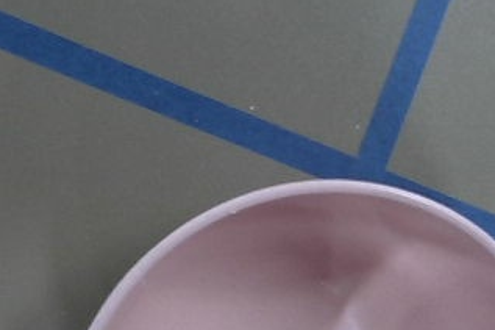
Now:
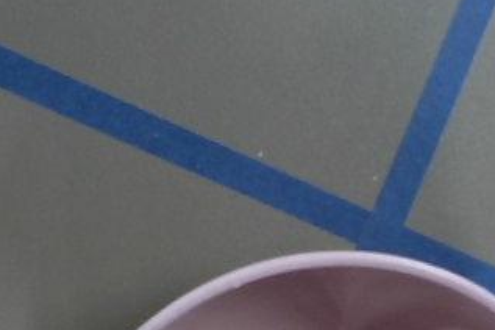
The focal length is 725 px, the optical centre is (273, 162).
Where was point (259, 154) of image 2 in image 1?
[251, 108]
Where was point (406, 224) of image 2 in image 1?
[388, 168]
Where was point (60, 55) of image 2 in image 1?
[66, 22]
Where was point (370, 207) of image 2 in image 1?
[354, 153]
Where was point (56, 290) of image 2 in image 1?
[71, 237]
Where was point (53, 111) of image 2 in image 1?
[62, 74]
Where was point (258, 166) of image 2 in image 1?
[250, 119]
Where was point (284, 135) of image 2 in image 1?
[274, 90]
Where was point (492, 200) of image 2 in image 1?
[465, 145]
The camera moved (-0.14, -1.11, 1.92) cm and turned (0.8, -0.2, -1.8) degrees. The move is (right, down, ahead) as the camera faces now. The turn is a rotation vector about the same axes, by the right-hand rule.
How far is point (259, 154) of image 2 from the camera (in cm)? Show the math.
Same point in image 1: (251, 108)
Lens distortion: small
With the camera's turn undone = (251, 108) rotated by (-0.8, 0.2, 1.8) degrees = (255, 118)
Disparity in y = 118 − 154 = -36 px
Pixels from centre = 118 − 162 = -44 px
Depth = (focal length × move down − pixels from centre × move ahead) / disparity = (725 × (-1.11) − (-44) × 1.92) / (-36) = (-804.75 − (-84.48)) / (-36) = -720.27 / (-36) = 20.0 cm
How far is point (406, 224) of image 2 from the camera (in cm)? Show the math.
Same point in image 1: (388, 168)
Lens distortion: small
With the camera's turn undone = (388, 168) rotated by (-0.8, 0.2, 1.8) degrees = (390, 182)
Disparity in y = 182 − 224 = -42 px
Pixels from centre = 182 − 162 = 20 px
Depth = (focal length × move down − pixels from centre × move ahead) / disparity = (725 × (-1.11) − 20 × 1.92) / (-42) = (-804.75 − 38.4) / (-42) = -843.15 / (-42) = 20.1 cm
